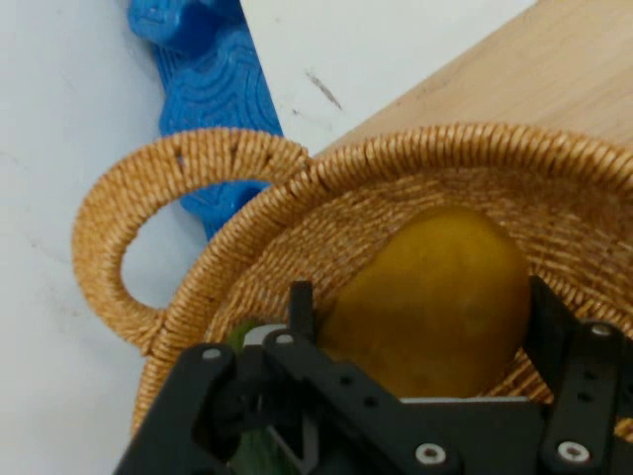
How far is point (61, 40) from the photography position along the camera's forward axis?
437 mm

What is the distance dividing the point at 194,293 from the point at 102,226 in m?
0.052

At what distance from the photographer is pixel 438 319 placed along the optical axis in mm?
169

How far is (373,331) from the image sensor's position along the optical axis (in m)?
0.178

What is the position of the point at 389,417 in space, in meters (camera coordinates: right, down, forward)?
(0.012, 0.031, 0.103)

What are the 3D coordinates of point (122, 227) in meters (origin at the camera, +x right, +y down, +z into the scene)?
(-0.065, -0.003, 0.200)

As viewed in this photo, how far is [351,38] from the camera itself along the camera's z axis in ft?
1.048

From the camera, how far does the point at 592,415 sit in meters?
0.105

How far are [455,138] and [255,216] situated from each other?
0.264 ft

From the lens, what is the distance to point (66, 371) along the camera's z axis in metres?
0.342

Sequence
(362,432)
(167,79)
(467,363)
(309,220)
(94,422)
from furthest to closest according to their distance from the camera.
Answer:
(167,79) > (94,422) > (309,220) > (467,363) > (362,432)

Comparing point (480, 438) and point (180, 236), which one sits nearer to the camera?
point (480, 438)

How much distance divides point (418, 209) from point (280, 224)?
59mm

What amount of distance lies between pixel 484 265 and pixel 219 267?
0.365 feet

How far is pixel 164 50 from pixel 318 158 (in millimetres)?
337

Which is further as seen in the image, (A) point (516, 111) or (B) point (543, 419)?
(A) point (516, 111)

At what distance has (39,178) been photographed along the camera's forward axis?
37.6 cm

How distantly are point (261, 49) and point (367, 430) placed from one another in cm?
28.9

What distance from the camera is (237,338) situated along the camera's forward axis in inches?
10.27

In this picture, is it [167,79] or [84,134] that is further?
[167,79]

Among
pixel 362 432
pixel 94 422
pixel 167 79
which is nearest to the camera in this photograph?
pixel 362 432

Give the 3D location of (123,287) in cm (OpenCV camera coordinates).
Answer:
(-7.2, 1.9, 22.2)

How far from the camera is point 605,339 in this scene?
0.136 m
